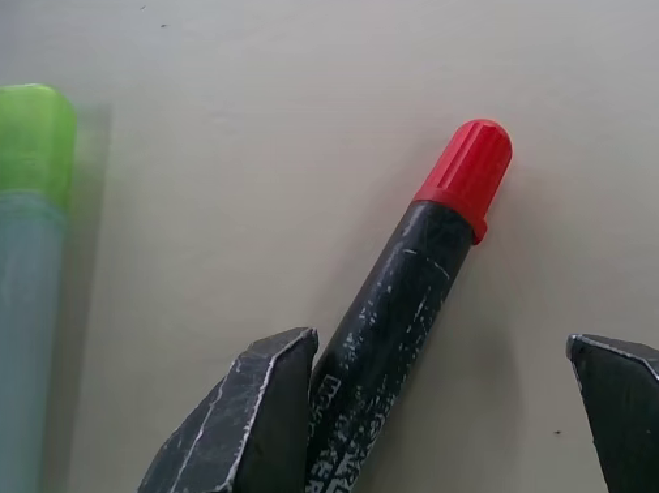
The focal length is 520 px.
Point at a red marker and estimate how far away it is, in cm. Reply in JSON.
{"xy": [397, 305], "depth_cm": 10.7}
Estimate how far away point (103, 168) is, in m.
0.136
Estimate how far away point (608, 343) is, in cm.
9.0
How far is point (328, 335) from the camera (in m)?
0.120
